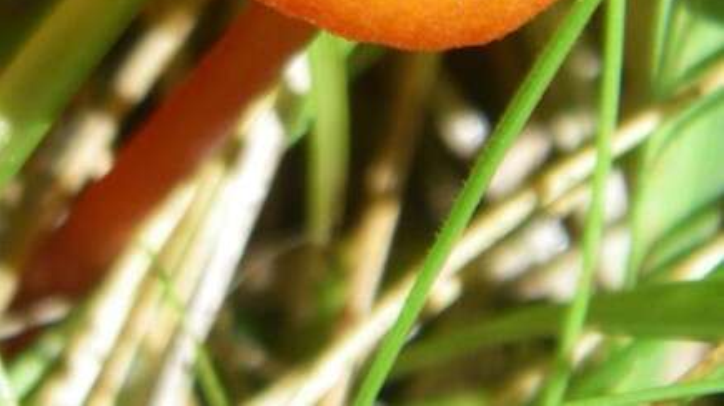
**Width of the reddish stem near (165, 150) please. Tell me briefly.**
That'd be about 0.002m.

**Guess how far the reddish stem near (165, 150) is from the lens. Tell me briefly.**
Roughly 0.085m.

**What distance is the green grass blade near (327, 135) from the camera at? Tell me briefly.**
0.088m, roughly.

